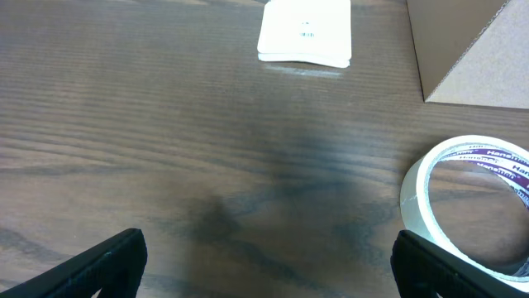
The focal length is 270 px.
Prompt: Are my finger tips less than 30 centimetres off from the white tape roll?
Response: Yes

